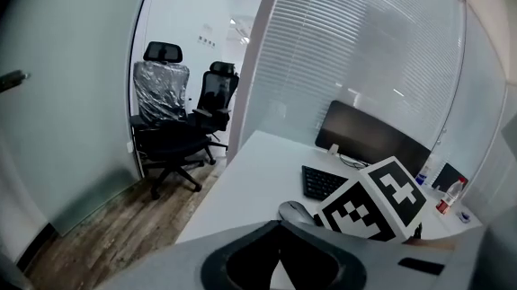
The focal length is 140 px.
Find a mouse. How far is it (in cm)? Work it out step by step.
Position in the image: (290, 211)
Endpoints: (278, 210), (310, 213)
Size in the image = √((310 − 278)² + (213 − 210)²) = 32 px
Real size ≈ 6.4 cm
Distance = focal length × real size ÷ size in the image = 140 × 6.4 ÷ 32 = 28.0 cm
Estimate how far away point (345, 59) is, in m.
0.514
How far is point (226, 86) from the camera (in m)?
1.567
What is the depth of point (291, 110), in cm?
63.4
